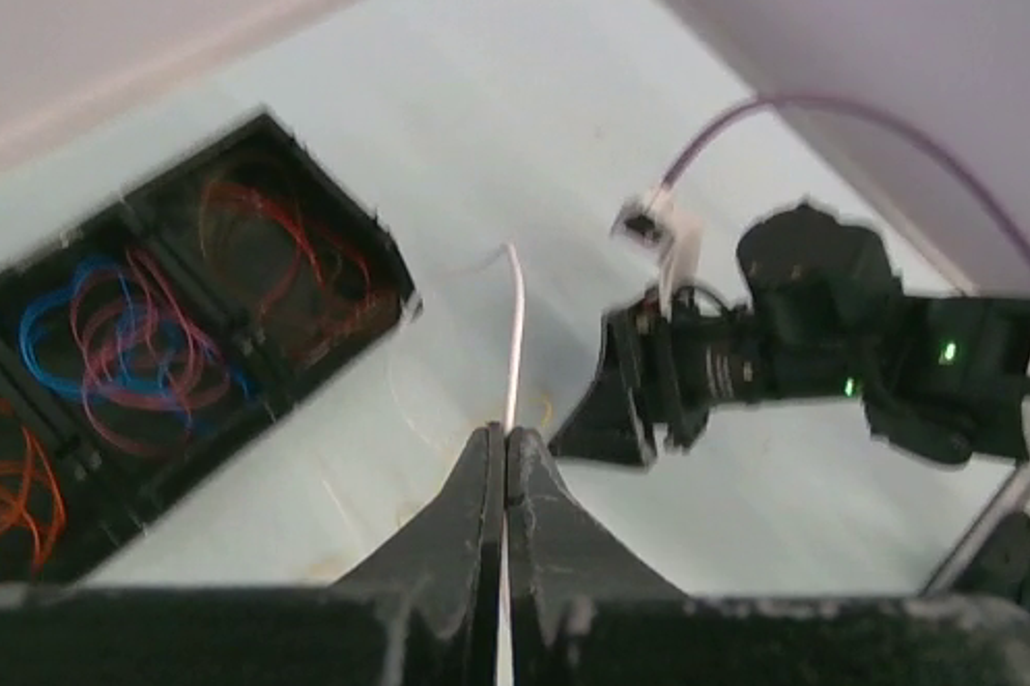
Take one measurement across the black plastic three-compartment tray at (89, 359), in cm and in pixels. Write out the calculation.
Actual size ~ 18.1 cm
Endpoints: (27, 258), (176, 500)
Size in pixels = sqrt((176 - 27)**2 + (500 - 258)**2) = 284 px
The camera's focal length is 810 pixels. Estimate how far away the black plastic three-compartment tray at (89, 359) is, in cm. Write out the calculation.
Distance = focal length * actual size / size in pixels = 810 * 18.1 / 284 = 51.6 cm
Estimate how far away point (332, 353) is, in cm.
56.8
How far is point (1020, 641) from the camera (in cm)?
3.2
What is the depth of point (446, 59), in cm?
75.0
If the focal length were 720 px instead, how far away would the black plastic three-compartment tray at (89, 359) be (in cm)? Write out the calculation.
Distance = focal length * actual size / size in pixels = 720 * 18.1 / 284 = 45.9 cm
